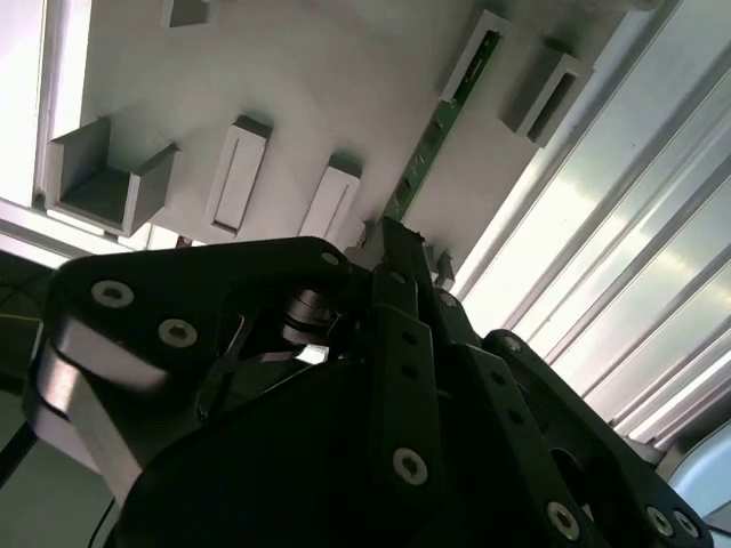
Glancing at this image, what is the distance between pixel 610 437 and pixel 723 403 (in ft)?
0.963

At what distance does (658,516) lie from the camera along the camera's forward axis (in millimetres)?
81

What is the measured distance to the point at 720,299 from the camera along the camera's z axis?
0.880 feet

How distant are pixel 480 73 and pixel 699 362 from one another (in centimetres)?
25.3

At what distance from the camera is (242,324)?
10.0 centimetres

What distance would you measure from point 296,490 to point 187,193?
0.667 feet

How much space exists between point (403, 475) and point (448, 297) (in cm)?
7.8

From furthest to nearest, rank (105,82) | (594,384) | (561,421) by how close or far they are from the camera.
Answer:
(594,384)
(105,82)
(561,421)

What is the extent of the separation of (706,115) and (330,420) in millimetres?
241

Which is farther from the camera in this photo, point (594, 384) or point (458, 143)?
point (594, 384)

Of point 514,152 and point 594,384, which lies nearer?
point 514,152

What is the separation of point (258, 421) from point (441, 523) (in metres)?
0.031

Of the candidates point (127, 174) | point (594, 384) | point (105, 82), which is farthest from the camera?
point (594, 384)

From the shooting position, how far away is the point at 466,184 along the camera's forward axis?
0.228m

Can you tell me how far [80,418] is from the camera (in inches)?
2.86

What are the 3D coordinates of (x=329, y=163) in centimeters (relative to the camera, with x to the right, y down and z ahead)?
(-1.6, -5.1, 21.8)

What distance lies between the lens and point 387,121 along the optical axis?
212mm

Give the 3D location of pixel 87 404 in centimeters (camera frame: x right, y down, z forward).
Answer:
(-4.3, 2.1, 7.0)

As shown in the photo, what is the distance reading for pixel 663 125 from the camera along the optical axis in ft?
0.711

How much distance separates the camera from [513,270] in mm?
262

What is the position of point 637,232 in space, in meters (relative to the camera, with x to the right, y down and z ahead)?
(0.151, -0.021, 0.247)

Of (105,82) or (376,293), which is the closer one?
(376,293)

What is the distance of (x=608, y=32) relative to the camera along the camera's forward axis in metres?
0.191
